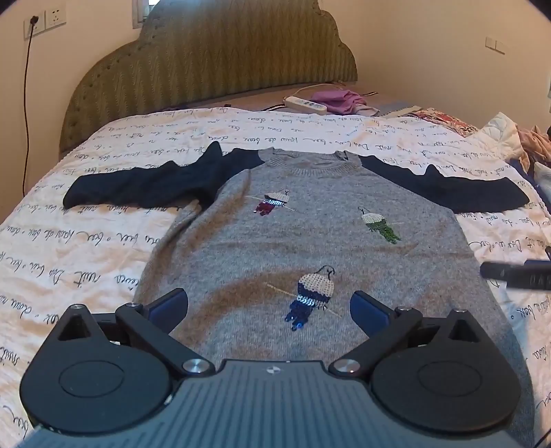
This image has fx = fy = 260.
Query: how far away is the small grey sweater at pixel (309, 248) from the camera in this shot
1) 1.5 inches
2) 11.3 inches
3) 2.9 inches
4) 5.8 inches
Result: 2
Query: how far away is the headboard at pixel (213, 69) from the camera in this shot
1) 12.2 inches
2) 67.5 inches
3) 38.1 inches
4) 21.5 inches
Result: 3
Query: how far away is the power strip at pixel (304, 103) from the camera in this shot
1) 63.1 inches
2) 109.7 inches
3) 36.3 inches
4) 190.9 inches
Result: 3
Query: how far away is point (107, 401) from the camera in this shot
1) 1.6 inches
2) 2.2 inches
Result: 1
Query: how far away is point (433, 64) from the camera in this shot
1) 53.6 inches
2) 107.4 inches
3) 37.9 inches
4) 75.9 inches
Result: 1
